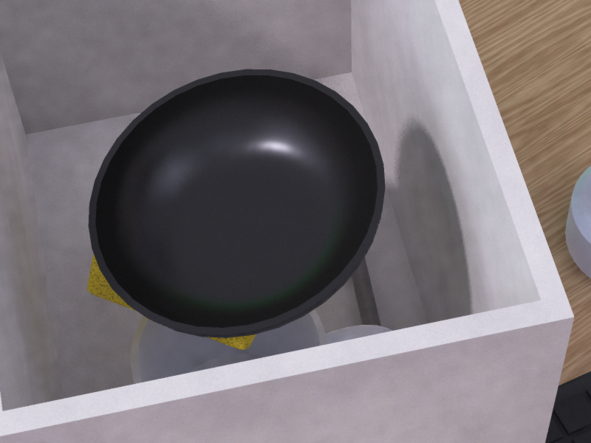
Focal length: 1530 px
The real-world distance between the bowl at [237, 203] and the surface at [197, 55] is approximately 20.0 cm.
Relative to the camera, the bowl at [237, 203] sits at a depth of 63.0 cm.
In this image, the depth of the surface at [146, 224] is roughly 62.9 cm.
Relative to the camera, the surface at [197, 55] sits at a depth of 81.1 cm.
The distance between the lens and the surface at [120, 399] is 50.0 cm.
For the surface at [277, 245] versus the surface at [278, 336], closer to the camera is the surface at [277, 245].
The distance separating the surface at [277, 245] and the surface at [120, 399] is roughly 13.6 cm.
